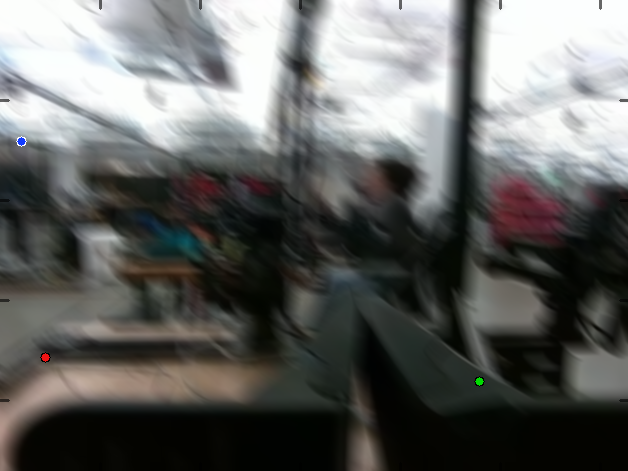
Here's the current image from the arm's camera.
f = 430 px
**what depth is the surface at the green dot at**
It's roughly 2.4in from the lens.

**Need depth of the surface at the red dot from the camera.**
Maybe 28.5in.

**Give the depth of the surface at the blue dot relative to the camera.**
I'd estimate 205.7in.

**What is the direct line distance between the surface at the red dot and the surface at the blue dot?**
222.3in

